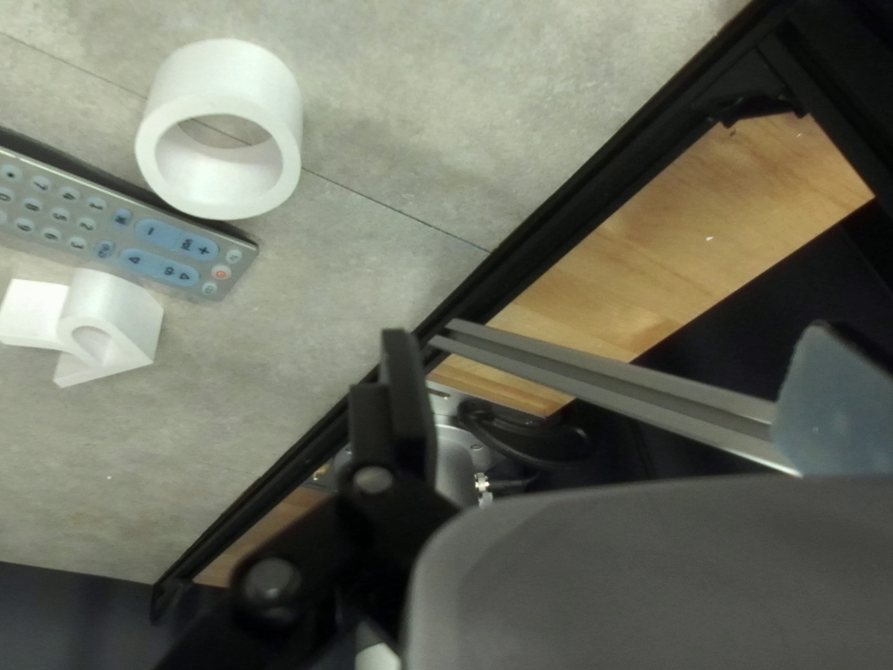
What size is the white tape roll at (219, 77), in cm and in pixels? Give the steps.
True size: about 7.2 cm
Opposite edges: (215, 218), (223, 39)
Size in the image = sqrt((223 - 215)^2 + (218 - 39)^2) = 179 px
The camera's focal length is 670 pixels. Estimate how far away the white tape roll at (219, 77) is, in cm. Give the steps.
Depth = focal length * true size / size in the image = 670 * 7.2 / 179 = 26.9 cm
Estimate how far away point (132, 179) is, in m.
0.325
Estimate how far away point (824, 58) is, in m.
0.235
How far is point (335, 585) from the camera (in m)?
0.101
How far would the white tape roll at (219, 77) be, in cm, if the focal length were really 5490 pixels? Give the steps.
Depth = focal length * true size / size in the image = 5490 * 7.2 / 179 = 220.8 cm
